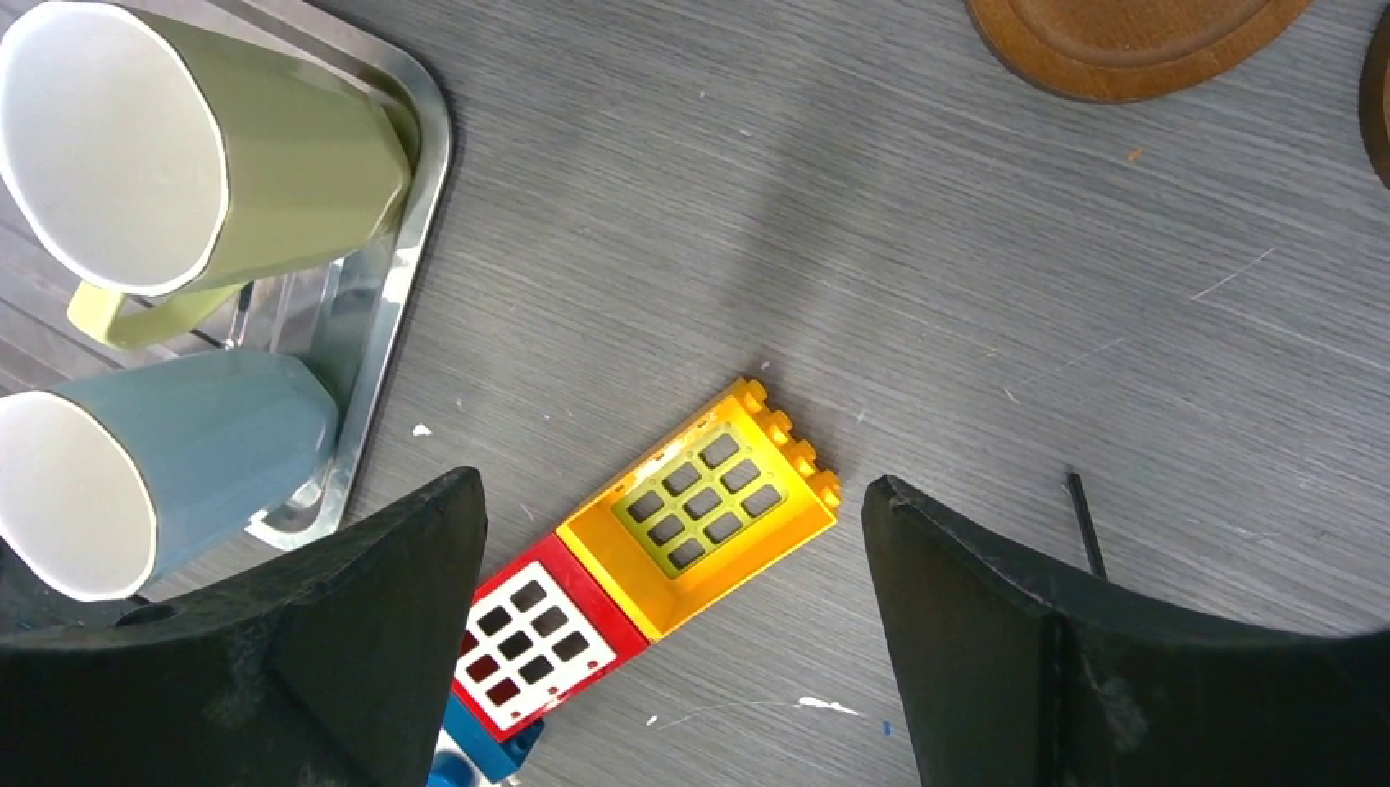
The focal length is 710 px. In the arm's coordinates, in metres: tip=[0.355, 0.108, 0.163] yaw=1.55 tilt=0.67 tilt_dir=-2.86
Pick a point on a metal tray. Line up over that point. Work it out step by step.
Metal tray: at (320, 315)
Spot straight below the gripper: (761, 363)
Error right in the picture ≈ -0.211 m
Error up in the picture ≈ 0.014 m
Picture right, in the arm's axes = (cos(yaw), sin(yaw)) = (cos(1.55), sin(1.55)) = (0.021, 1.000)
Picture up, in the arm's axes = (-sin(yaw), cos(yaw)) = (-1.000, 0.021)
Move = error right × picture right + error up × picture up = -0.211 × (0.021, 1.000) + 0.014 × (-1.000, 0.021) = (-0.018, -0.211) m
Target = tip + move = (0.355, 0.108) + (-0.018, -0.211) = (0.337, -0.103) m
Distance to move = √((-0.018)² + (-0.211)²) = 0.212 m
Lined up already (within 0.02 m)? 0.212 ≥ 0.02, so no
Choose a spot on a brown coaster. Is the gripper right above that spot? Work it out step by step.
Brown coaster: at (1102, 50)
Spot straight below the gripper: (761, 363)
Error right in the picture ≈ 0.110 m
Error up in the picture ≈ 0.109 m
Picture right, in the arm's axes = (cos(yaw), sin(yaw)) = (cos(1.55), sin(1.55)) = (0.021, 1.000)
Picture up, in the arm's axes = (-sin(yaw), cos(yaw)) = (-1.000, 0.021)
Move = error right × picture right + error up × picture up = 0.110 × (0.021, 1.000) + 0.109 × (-1.000, 0.021) = (-0.107, 0.112) m
Target = tip + move = (0.355, 0.108) + (-0.107, 0.112) = (0.248, 0.220) m
Distance to move = √((-0.107)² + 0.112²) = 0.155 m
Lined up (within 0.02 m)? 0.155 ≥ 0.02, so no
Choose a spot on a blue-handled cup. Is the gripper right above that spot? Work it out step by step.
Blue-handled cup: at (161, 450)
Spot straight below the gripper: (761, 363)
Error right in the picture ≈ -0.203 m
Error up in the picture ≈ -0.023 m
Picture right, in the arm's axes = (cos(yaw), sin(yaw)) = (cos(1.55), sin(1.55)) = (0.021, 1.000)
Picture up, in the arm's axes = (-sin(yaw), cos(yaw)) = (-1.000, 0.021)
Move = error right × picture right + error up × picture up = -0.203 × (0.021, 1.000) + (-0.023) × (-1.000, 0.021) = (0.019, -0.203) m
Target = tip + move = (0.355, 0.108) + (0.019, -0.203) = (0.374, -0.095) m
Distance to move = √(0.019² + (-0.203)²) = 0.204 m
Lined up (within 0.02 m)? 0.204 ≥ 0.02, so no
